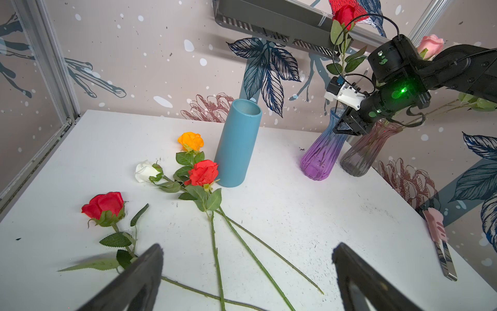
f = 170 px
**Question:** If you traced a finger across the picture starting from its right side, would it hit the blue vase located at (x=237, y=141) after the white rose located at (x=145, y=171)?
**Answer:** No.

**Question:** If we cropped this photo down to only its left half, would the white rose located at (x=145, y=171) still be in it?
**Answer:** Yes.

